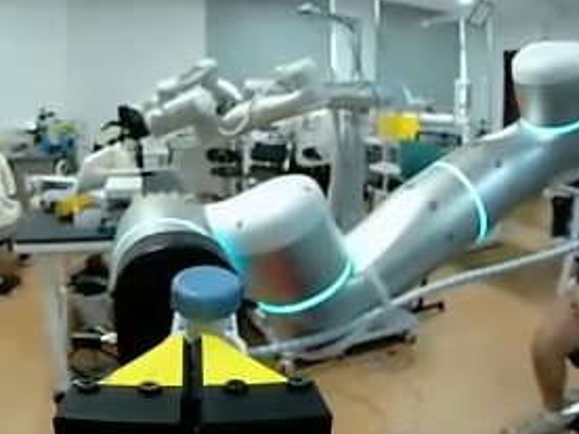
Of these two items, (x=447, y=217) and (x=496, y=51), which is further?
(x=496, y=51)

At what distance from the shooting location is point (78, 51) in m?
4.137

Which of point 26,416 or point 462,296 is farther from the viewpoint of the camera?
point 462,296

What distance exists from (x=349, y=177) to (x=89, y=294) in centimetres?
146.6

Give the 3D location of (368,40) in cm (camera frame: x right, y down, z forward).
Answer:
(113.8, -230.8, 561.9)

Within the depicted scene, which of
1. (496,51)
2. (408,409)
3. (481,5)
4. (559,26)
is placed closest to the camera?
(408,409)

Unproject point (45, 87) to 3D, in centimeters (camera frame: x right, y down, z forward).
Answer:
(-250.1, -134.3, 397.5)

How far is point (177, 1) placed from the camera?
449.3 cm

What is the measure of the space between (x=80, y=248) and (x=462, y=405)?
5.386 ft

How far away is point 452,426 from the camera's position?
1.580m

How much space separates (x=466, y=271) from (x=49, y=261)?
2838mm

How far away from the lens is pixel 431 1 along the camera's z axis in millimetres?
5434

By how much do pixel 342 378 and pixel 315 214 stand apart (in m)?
1.701

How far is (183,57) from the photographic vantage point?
4.685 m

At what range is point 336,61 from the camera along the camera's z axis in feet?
18.314

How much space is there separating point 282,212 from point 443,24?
6841 millimetres

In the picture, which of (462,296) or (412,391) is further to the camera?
(462,296)

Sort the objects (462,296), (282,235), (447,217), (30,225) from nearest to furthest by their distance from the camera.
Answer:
(282,235) < (447,217) < (30,225) < (462,296)

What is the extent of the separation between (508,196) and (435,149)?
6.567 ft

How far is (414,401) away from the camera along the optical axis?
1746 millimetres

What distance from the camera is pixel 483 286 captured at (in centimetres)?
291.8

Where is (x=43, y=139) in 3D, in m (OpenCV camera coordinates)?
(-2.011, -0.624, 3.225)

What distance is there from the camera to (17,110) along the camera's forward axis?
3898 millimetres
